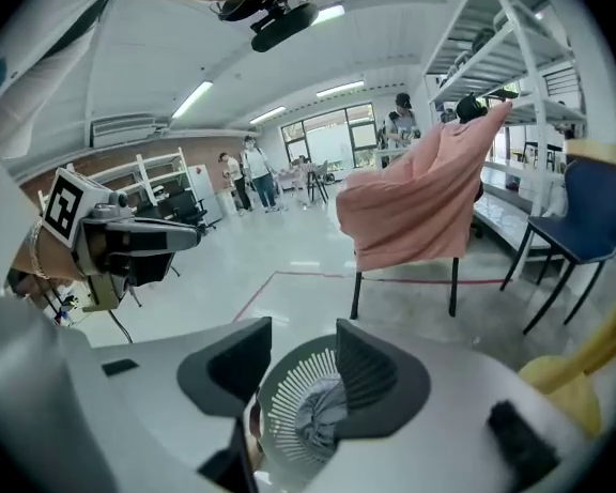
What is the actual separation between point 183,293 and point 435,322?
1890 millimetres

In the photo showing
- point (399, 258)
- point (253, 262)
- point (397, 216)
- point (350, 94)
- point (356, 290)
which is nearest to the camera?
point (397, 216)

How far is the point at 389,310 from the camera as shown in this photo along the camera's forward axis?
75.9 centimetres

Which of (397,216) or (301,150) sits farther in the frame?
(301,150)

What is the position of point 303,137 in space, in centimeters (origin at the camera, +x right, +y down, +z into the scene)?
(-14.8, -368.1, 476.4)

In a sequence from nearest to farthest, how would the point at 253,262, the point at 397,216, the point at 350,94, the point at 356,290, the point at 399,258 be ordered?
the point at 397,216, the point at 399,258, the point at 356,290, the point at 253,262, the point at 350,94

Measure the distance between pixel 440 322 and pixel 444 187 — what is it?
624mm

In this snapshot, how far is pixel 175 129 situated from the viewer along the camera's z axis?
2.909 metres

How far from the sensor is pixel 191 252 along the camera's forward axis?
7.270ft

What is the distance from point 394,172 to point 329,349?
3.182 feet

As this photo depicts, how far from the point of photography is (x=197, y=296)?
1.190 m

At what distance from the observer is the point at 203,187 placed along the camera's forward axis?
3470 millimetres

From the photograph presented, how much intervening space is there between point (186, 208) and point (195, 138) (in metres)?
2.379

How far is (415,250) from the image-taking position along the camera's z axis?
1.829ft

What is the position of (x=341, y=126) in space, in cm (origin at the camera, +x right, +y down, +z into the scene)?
(109.8, -381.1, 433.3)

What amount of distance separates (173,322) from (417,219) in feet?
5.290

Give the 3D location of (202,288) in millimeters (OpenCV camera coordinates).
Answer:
(-958, 390, 1290)

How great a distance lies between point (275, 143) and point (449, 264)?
5979 mm

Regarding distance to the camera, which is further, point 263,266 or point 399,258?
point 263,266

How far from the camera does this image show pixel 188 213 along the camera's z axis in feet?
9.668

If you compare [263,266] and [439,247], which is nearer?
[439,247]

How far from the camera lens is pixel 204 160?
380.9cm

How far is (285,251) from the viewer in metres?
1.618
